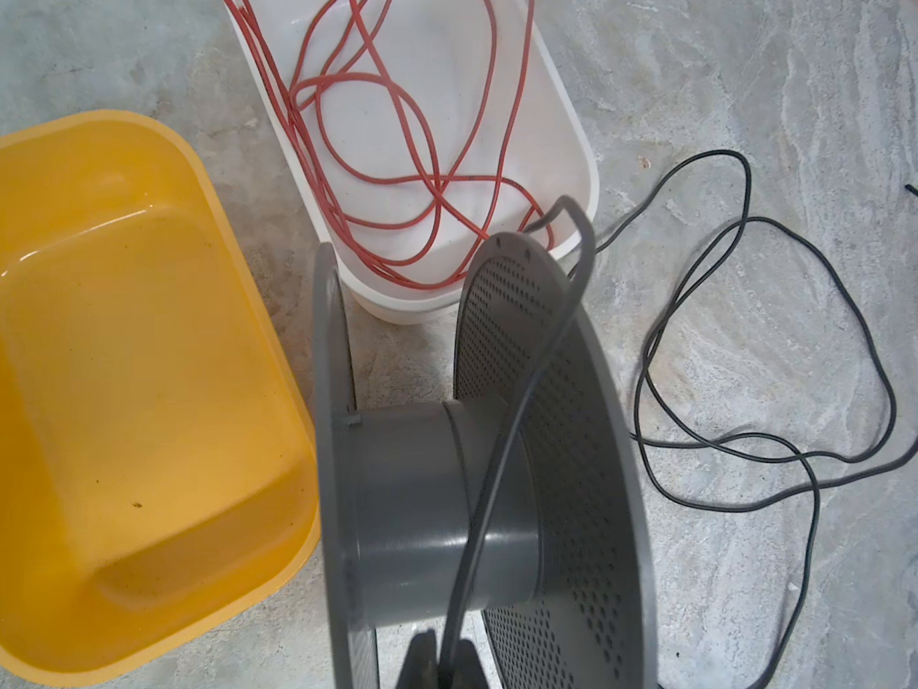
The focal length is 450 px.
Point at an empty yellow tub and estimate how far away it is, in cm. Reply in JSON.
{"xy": [78, 388], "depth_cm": 26.5}
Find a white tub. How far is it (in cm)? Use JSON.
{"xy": [576, 147], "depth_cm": 26.1}
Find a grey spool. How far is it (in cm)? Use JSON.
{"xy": [423, 500], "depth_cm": 14.8}
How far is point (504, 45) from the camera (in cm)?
28.7
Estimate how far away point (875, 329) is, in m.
0.345
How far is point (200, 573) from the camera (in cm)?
26.0
